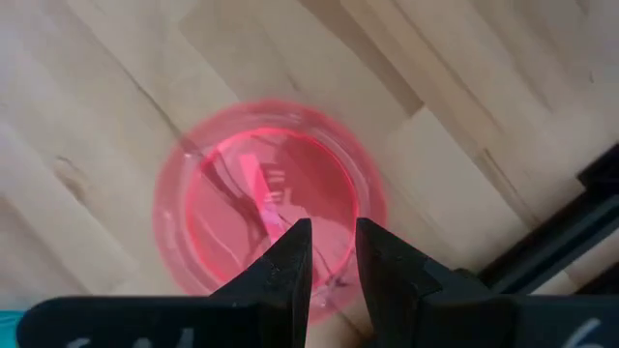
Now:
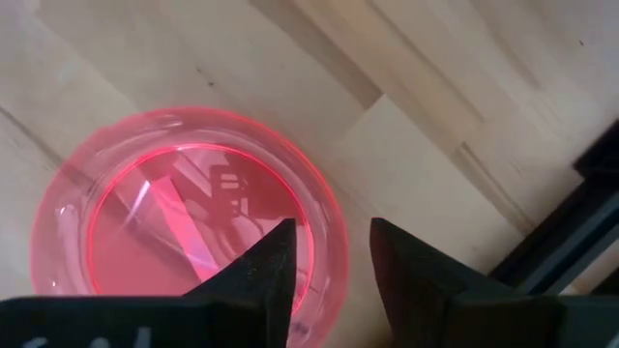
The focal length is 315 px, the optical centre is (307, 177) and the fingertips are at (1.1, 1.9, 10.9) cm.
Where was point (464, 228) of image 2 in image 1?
[480, 218]
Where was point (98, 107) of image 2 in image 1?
[210, 96]
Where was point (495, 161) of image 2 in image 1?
[510, 166]
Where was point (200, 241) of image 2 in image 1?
[273, 207]
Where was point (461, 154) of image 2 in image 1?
[482, 157]
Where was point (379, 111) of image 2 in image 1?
[420, 120]
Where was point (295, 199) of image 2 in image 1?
[349, 181]
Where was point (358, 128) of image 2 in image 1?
[403, 131]
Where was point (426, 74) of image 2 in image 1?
[459, 92]
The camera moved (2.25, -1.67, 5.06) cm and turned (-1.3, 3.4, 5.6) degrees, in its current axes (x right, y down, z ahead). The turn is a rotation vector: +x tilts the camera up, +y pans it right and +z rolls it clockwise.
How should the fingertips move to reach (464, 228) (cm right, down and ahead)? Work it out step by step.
In image 1: (480, 218)
Lens distortion: small
Corrected for the turn = (480, 218) rotated by (1.3, -3.4, -5.6) degrees = (459, 194)
Parallax in y = 194 - 228 = -34 px
Pixels from centre = 194 - 177 = 17 px
Depth = (focal length * move down - pixels from centre * move ahead) / parallax = (315 * (-1.67) - 17 * 5.06) / (-34) = (-526.05 - 86.02) / (-34) = -612.07 / (-34) = 18.0 cm
Right of the camera: about 9.1 cm
Down from the camera: about 3.0 cm
From the fingertips = (right, down, depth) - fingertips = (9.1, 3.0, 18.0) - (1.1, 1.9, 10.9) = (8.0, 1.1, 7.1) cm
If I closed now, would that point be between the fingertips? no
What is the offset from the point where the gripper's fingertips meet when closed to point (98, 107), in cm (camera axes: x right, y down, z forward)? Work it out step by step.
In image 1: (210, 96)
Lens distortion: small
Corrected for the turn = (210, 96) rotated by (1.3, -3.4, -5.6) degrees = (180, 98)
Parallax in x = 180 - 98 = 82 px
Pixels from centre = 180 - 307 = -127 px
Depth = (focal length * move right - pixels from centre * move ahead) / parallax = (315 * 2.25 - (-127) * 5.06) / 82 = (708.75 - (-642.62)) / 82 = 1351.37 / 82 = 16.5 cm
Right of the camera: about -11.1 cm
Down from the camera: about -3.7 cm
From the fingertips = (right, down, depth) - fingertips = (-11.1, -3.7, 16.5) - (1.1, 1.9, 10.9) = (-12.2, -5.6, 5.6) cm
If I closed now, would that point be between the fingertips? no
